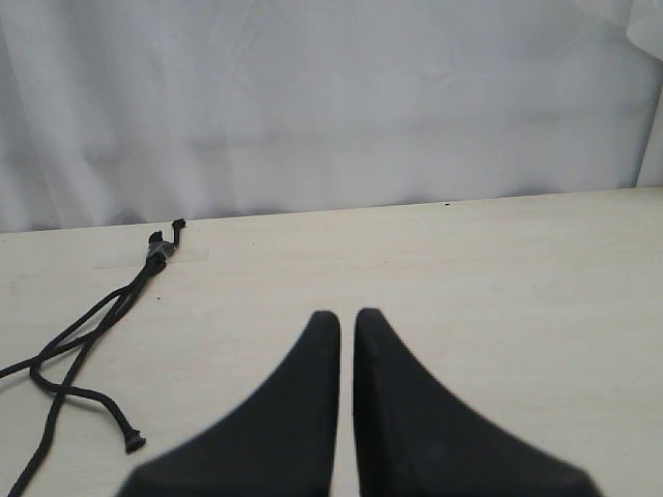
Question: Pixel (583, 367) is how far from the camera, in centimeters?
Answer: 42.1 cm

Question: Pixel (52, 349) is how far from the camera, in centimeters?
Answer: 48.6 cm

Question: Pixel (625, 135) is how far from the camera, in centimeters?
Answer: 72.0 cm

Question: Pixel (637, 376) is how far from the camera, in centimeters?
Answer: 40.9 cm

